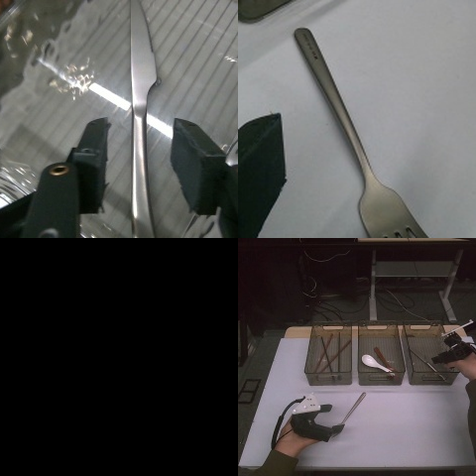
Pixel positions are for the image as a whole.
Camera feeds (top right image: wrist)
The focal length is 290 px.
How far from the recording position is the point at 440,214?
0.477 ft

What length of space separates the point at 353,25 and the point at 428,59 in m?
0.066

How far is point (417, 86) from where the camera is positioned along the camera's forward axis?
198mm

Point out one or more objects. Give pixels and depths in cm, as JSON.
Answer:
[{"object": "fork", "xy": [346, 121], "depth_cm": 16.9}]

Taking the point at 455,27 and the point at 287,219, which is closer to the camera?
the point at 287,219

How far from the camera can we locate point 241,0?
20.1 cm

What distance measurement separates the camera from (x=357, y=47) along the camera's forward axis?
21.5 cm

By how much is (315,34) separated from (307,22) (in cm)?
1.6

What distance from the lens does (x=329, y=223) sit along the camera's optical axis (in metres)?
0.135

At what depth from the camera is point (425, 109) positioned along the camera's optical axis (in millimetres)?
187

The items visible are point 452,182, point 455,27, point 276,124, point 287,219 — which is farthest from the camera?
point 455,27

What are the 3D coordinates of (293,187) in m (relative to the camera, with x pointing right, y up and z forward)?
(-0.031, -0.034, 0.144)

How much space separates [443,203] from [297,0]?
193mm

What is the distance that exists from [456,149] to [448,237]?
0.171 feet

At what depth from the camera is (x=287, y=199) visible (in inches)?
5.51

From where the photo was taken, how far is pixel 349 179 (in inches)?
5.93

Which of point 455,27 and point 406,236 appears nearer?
point 406,236

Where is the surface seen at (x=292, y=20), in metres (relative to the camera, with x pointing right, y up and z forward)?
(-0.049, 0.076, 0.224)
